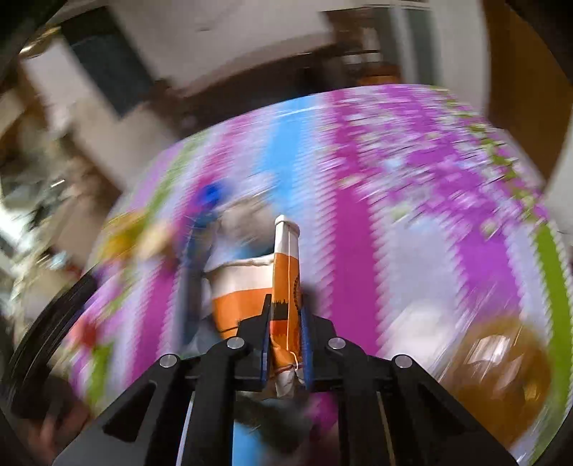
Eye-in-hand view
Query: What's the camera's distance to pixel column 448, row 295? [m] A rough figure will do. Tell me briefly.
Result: Pixel column 448, row 295 lies at roughly 0.12m from the camera.
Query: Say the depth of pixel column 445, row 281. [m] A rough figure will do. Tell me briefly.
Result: From the lens, pixel column 445, row 281 is about 0.12m away.
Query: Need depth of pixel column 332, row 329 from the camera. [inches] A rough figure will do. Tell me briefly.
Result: The camera is separated from pixel column 332, row 329 by 4in.
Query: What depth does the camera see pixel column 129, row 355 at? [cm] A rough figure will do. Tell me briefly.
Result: The depth of pixel column 129, row 355 is 18cm.
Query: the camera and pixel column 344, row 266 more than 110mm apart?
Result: Yes
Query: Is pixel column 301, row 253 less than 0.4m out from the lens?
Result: Yes
